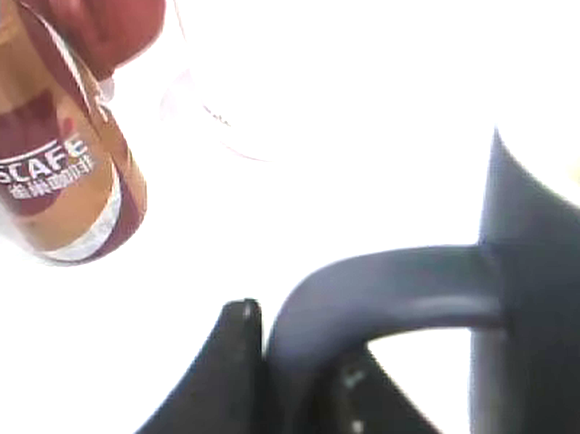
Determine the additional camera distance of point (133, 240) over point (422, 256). 8.2 inches.
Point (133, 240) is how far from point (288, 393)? 8.6 inches.
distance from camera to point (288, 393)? 3.9 inches.
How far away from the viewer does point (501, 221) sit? 3.7 inches.
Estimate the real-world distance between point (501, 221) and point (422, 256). 0.5 inches.
